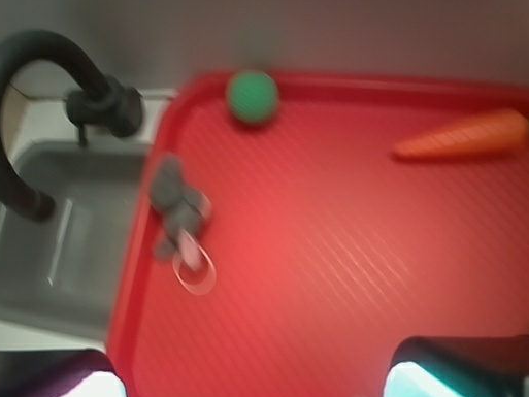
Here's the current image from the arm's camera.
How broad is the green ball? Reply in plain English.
Maybe 1.8 inches.
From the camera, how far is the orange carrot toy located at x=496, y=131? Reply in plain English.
That's 9.7 inches.
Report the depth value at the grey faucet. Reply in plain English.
Maybe 12.0 inches.
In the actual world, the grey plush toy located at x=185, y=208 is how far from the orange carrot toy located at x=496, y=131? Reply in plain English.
Roughly 9.9 inches in a straight line.
